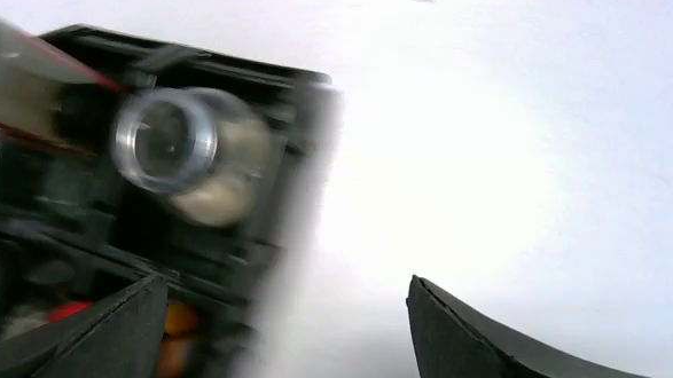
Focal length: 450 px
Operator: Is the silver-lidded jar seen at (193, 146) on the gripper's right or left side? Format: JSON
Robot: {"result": "left"}
